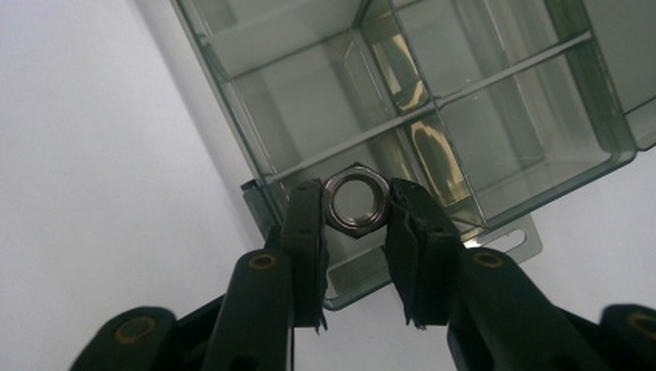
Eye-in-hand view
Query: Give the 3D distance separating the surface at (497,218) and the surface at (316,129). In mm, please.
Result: They're about 81 millimetres apart.
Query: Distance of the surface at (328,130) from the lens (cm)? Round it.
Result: Estimated at 15 centimetres.
